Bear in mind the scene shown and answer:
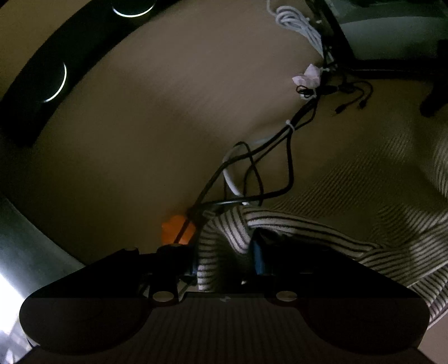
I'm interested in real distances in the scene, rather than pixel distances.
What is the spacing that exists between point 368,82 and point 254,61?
0.223 metres

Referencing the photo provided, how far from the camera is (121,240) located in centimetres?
28.2

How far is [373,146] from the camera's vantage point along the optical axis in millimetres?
219

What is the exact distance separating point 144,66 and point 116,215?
0.212 m

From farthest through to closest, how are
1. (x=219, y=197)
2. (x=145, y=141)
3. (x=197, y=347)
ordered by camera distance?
(x=219, y=197)
(x=145, y=141)
(x=197, y=347)

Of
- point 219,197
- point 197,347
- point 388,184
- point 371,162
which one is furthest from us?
point 219,197

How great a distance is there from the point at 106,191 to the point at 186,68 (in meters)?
0.205

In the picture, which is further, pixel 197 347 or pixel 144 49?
pixel 144 49

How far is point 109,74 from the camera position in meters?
0.217

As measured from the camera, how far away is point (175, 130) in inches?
11.05

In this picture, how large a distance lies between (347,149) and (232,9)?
28.6 centimetres

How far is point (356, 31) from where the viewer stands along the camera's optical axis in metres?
0.239

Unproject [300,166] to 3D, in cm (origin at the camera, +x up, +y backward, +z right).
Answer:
(2.7, -28.1, 10.7)

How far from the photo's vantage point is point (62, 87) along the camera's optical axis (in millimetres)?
180

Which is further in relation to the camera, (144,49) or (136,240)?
(136,240)

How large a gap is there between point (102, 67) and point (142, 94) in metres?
0.073

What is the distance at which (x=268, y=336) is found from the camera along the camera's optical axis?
0.143 ft

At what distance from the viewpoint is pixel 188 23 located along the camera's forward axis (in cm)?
23.9

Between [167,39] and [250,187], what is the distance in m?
0.257

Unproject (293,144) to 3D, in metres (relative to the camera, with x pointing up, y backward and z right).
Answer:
(0.065, -0.317, 0.109)

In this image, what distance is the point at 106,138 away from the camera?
241 millimetres

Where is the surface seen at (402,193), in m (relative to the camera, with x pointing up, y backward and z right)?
(-0.007, -0.161, 0.187)

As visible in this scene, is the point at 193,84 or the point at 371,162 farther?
the point at 193,84
